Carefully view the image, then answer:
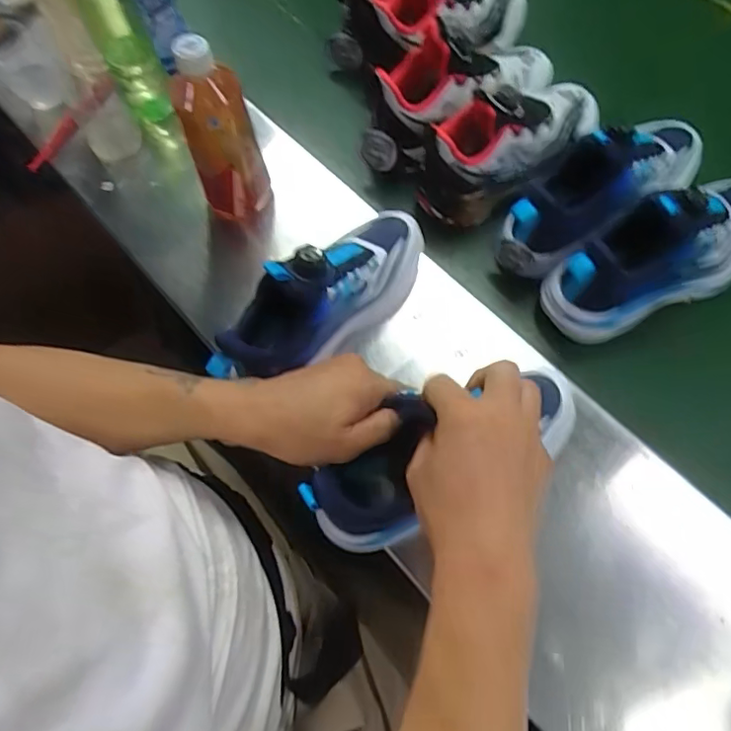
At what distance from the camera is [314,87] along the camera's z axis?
790 millimetres

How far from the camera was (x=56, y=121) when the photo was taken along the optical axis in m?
0.709

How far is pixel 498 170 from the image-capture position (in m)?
0.598

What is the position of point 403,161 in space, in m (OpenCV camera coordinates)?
(0.044, -0.238, 0.654)

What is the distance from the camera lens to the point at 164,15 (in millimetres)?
654

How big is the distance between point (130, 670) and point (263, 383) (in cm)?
21.5

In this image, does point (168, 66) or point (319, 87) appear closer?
point (168, 66)

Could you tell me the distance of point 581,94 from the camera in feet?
2.132

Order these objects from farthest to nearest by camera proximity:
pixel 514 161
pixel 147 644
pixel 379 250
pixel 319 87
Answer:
pixel 319 87
pixel 514 161
pixel 379 250
pixel 147 644

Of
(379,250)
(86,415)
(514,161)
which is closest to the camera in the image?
(86,415)

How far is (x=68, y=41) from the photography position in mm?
711

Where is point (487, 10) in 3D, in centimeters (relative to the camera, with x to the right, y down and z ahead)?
(15.5, -45.3, 71.3)

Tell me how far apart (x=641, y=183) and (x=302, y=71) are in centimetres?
50.7

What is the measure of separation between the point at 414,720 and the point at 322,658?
17.8 centimetres

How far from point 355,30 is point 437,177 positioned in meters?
0.322

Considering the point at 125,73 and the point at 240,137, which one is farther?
the point at 125,73

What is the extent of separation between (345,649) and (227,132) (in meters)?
0.475

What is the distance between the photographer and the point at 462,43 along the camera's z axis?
596 millimetres

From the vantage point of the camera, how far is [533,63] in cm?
67.2

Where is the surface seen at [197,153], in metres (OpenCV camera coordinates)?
(-0.167, -0.210, 0.555)

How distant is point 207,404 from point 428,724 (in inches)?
9.54

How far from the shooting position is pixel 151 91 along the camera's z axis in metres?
0.655

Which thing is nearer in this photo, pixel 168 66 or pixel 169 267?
pixel 169 267
